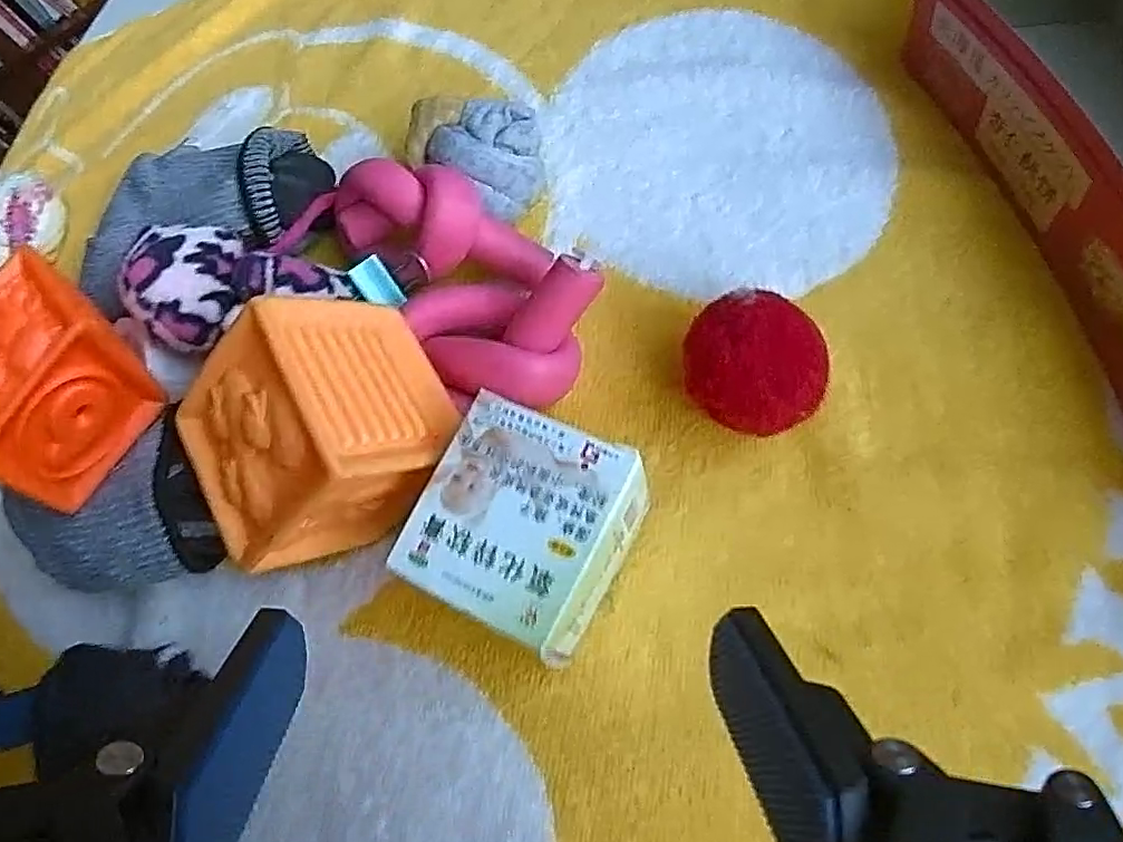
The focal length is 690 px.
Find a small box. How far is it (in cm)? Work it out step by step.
Location: (521, 530)
Edges: (473, 617), (576, 430)
Apparent span = √((576 − 473)² + (617 − 430)²) = 213 px
Actual span ≈ 4.8 cm
Depth = focal length × actual span / apparent span = 690 × 4.8 / 213 = 15.5 cm
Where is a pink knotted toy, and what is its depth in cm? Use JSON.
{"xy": [503, 338], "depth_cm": 20.5}
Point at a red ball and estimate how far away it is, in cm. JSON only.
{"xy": [756, 358], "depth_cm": 16.3}
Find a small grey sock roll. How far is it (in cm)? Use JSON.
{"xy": [249, 187], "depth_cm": 21.1}
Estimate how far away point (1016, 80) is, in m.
0.16
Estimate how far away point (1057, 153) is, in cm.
15.2
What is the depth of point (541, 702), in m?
0.18
